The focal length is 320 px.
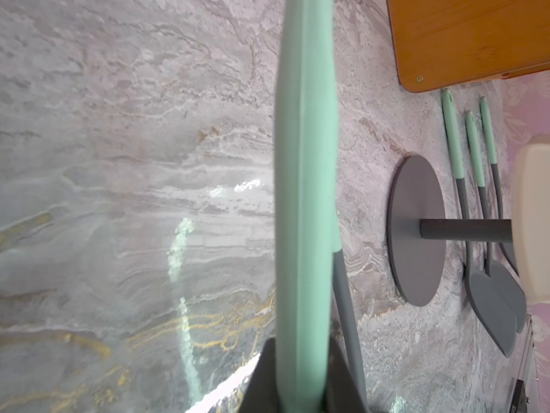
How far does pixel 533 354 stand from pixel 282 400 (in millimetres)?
1010

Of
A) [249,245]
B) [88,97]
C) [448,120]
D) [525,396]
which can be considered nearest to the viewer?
[88,97]

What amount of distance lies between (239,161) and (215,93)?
1.31 inches

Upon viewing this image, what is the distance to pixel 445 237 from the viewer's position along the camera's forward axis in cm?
29.1

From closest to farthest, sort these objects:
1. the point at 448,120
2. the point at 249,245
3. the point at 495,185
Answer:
the point at 249,245 < the point at 448,120 < the point at 495,185

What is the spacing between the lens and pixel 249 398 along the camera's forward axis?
0.075 metres

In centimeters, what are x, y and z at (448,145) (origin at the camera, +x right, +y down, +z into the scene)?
(22.5, -7.4, 38.8)

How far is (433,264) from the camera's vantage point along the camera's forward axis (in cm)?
32.7

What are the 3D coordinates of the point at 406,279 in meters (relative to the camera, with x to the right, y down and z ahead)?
(0.118, 0.060, 0.284)

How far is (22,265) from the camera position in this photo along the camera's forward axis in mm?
108

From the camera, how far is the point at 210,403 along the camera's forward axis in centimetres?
15.6

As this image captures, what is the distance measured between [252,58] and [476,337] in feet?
1.574

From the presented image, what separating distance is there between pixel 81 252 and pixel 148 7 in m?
0.094

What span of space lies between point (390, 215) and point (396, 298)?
0.071 m

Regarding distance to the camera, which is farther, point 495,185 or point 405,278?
point 495,185

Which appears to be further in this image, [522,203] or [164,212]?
[522,203]

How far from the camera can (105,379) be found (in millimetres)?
126

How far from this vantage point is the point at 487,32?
232 mm

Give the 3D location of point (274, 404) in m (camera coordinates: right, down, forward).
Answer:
(0.000, 0.040, 0.074)

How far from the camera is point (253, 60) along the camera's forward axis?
17.0 centimetres

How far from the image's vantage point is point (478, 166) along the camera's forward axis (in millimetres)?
459

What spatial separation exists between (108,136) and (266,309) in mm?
111

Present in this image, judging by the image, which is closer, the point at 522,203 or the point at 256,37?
the point at 256,37
